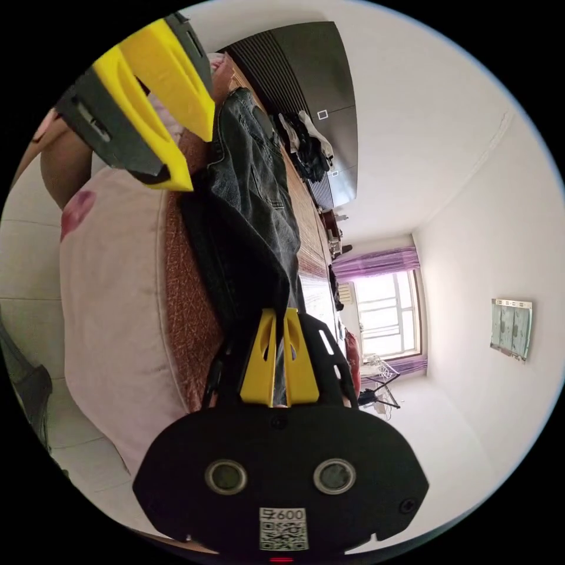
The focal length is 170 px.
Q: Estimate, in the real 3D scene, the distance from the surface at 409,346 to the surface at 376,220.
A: 3.58 m
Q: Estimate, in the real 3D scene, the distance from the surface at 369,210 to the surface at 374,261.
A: 1.80 m
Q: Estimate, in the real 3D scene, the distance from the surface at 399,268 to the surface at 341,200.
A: 2.86 m
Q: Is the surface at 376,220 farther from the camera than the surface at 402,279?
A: No
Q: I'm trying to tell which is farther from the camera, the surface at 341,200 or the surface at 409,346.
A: The surface at 409,346
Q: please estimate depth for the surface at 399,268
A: 3.82 m
